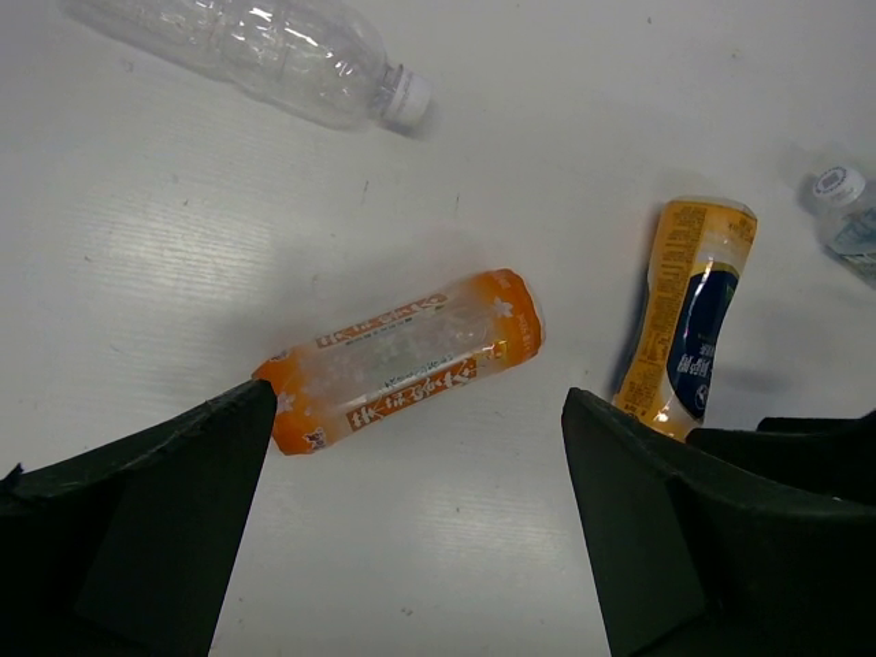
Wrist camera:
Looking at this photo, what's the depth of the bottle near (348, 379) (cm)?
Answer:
30.2 centimeters
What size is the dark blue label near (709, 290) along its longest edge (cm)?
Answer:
9.2 centimeters
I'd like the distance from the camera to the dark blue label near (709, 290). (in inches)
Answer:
14.2 inches
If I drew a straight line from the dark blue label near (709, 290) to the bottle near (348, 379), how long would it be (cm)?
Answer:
24.7 centimeters
